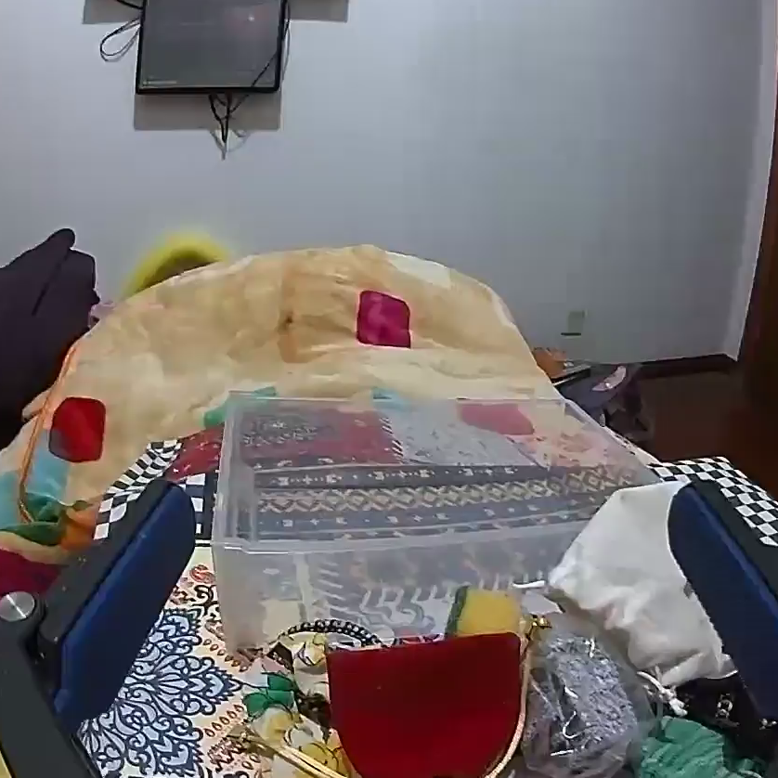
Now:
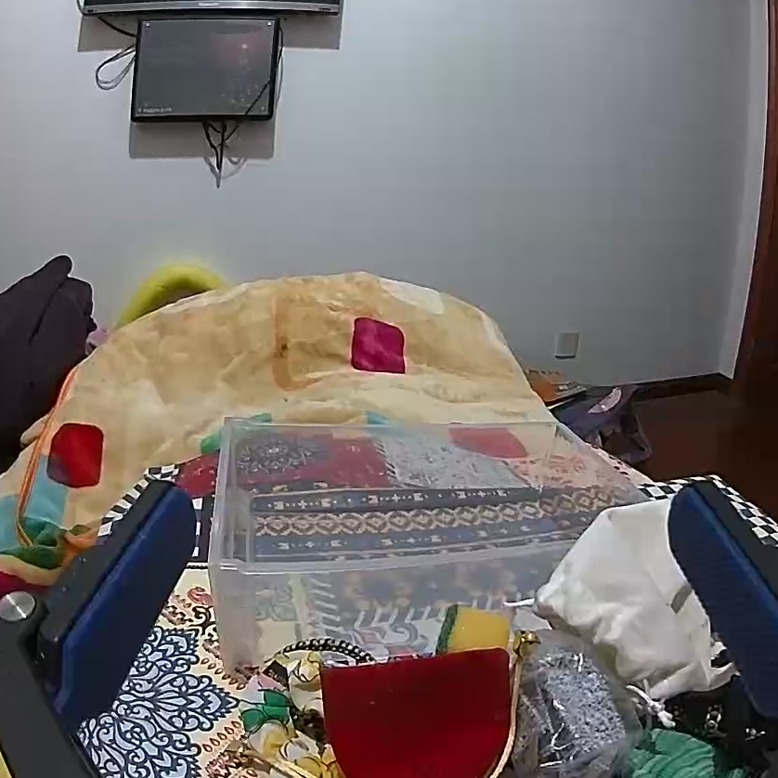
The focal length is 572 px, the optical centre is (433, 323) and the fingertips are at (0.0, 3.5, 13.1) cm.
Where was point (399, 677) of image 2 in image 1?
[406, 662]
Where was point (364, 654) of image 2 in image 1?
[370, 635]
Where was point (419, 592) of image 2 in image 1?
[425, 572]
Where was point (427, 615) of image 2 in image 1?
[434, 595]
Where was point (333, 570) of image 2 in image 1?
[339, 549]
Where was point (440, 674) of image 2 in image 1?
[448, 660]
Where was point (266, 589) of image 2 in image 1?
[271, 568]
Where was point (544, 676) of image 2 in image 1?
[555, 661]
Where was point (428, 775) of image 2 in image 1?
[435, 763]
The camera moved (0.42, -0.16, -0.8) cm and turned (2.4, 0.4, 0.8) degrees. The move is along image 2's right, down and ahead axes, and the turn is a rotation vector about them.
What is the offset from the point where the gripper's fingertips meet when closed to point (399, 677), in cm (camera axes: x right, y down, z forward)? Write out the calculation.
Match in image 1: (406, 662)
Lens distortion: too large to triangulate
Depth ≈ 19.2 cm
Right of the camera ≈ -1.3 cm
Down from the camera ≈ 13.8 cm
Offset = (right, down, depth) − fingertips = (-1.3, 13.8, 19.2) − (0.0, 3.5, 13.1) = (-1.3, 10.3, 6.1) cm
Between the fingers? no
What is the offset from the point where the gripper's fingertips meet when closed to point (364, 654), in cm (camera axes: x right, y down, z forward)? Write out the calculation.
Match in image 1: (370, 635)
Lens distortion: too large to triangulate
Depth ≈ 24.8 cm
Right of the camera ≈ -3.4 cm
Down from the camera ≈ 16.4 cm
Offset = (right, down, depth) − fingertips = (-3.4, 16.4, 24.8) − (0.0, 3.5, 13.1) = (-3.4, 12.9, 11.7) cm
Between the fingers? no
